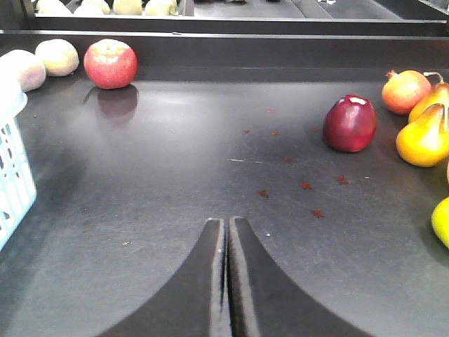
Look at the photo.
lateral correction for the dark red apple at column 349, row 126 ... right
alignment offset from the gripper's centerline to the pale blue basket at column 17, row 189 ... 230 mm to the left, then 105 mm down
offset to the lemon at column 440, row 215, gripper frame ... 252 mm to the right, then 136 mm down, then 246 mm forward
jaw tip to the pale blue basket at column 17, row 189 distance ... 361 mm
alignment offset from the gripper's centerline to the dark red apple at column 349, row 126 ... 192 mm to the right, then 72 mm down
